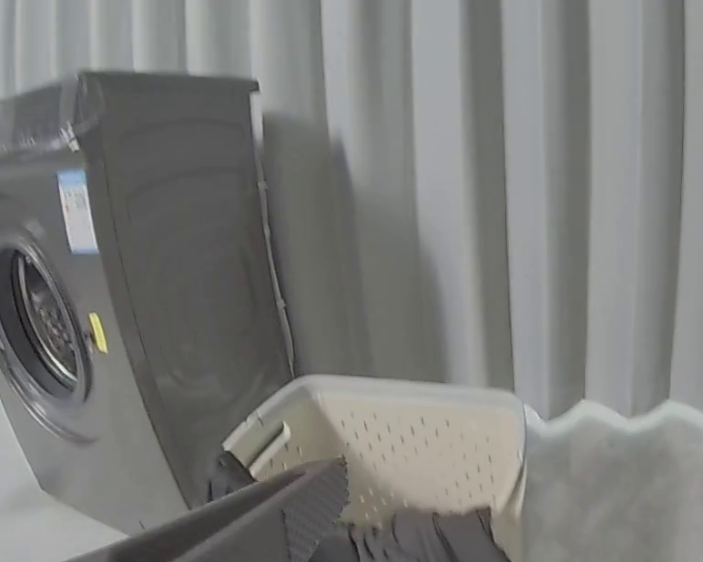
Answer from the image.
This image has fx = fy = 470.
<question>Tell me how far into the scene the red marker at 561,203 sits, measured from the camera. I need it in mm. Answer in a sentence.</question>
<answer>I'd need a view that shows the red marker, and this one doesn't.</answer>
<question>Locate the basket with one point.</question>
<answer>401,437</answer>
